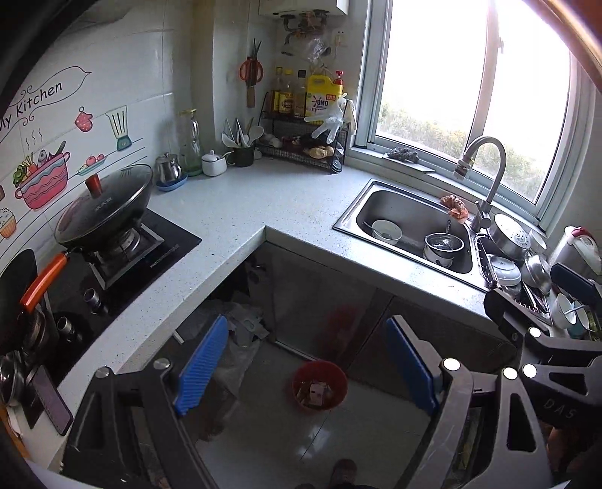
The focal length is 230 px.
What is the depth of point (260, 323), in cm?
97.8
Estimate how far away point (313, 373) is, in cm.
89.8
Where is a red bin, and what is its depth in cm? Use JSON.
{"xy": [320, 386], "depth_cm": 91.4}
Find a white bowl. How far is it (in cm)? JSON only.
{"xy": [386, 231], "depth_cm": 88.3}
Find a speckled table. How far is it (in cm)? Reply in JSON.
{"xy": [241, 211], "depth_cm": 62.4}
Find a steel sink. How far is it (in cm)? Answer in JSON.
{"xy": [406, 226], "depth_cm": 86.7}
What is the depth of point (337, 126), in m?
0.738
